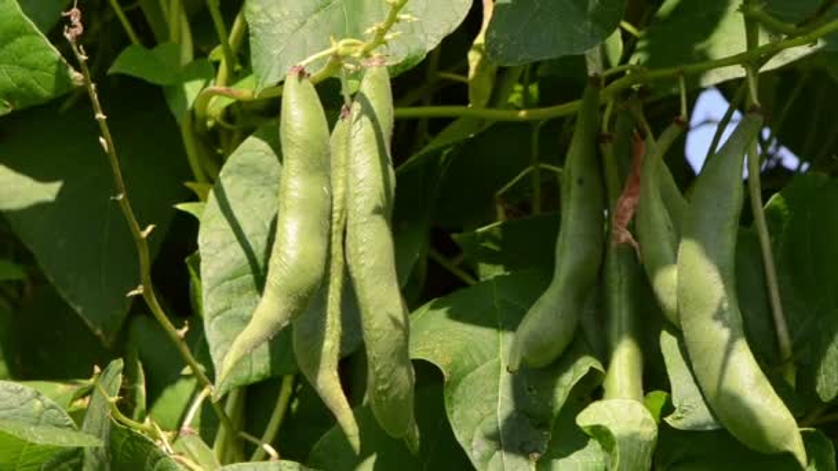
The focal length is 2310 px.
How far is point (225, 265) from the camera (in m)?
0.919
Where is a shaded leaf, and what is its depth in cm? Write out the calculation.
Position in the image: (512, 245)
Endpoints: (463, 254), (554, 237)
Span in the image = sqrt((554 - 463)^2 + (254 - 237)^2) = 93 px
Physical span ≈ 3.8 cm
Distance from the camera = focal length * physical span / span in the image = 2310 * 3.8 / 93 = 94.4 cm
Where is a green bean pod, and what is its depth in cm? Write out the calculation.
Position in the image: (379, 258)
Endpoints: (368, 68), (396, 437)
Span in the image = sqrt((396 - 368)^2 + (437 - 68)^2) = 370 px
Physical span ≈ 13.5 cm
Distance from the camera = focal length * physical span / span in the image = 2310 * 13.5 / 370 = 84.3 cm
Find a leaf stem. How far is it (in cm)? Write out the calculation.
Position in the image: (131, 218)
Endpoints: (69, 15), (230, 428)
Span in the image = sqrt((230 - 69)^2 + (428 - 15)^2) = 443 px
Physical span ≈ 17.4 cm
Distance from the camera = focal length * physical span / span in the image = 2310 * 17.4 / 443 = 90.7 cm
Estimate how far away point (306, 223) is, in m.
0.846
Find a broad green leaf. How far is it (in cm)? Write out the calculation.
Position in the image: (248, 259)
Endpoints: (240, 146), (257, 380)
Span in the image = sqrt((257 - 240)^2 + (380 - 146)^2) = 235 px
Physical span ≈ 9.4 cm
Distance from the camera = focal length * physical span / span in the image = 2310 * 9.4 / 235 = 92.4 cm
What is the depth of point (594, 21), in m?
0.893
